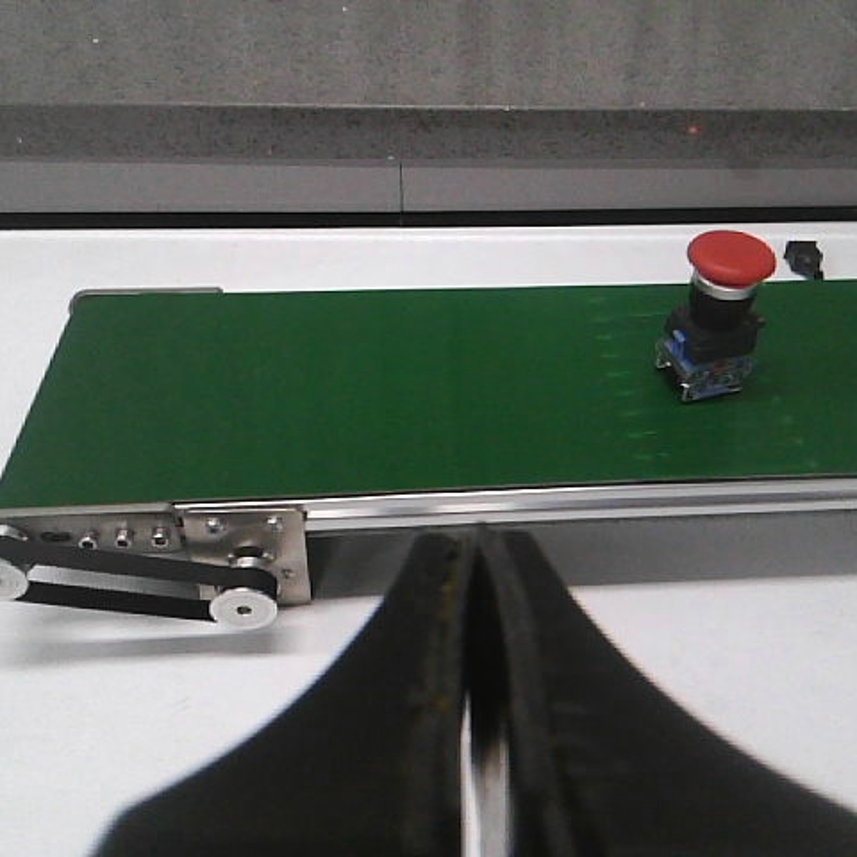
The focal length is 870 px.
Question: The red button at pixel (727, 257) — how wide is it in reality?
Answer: 36 mm

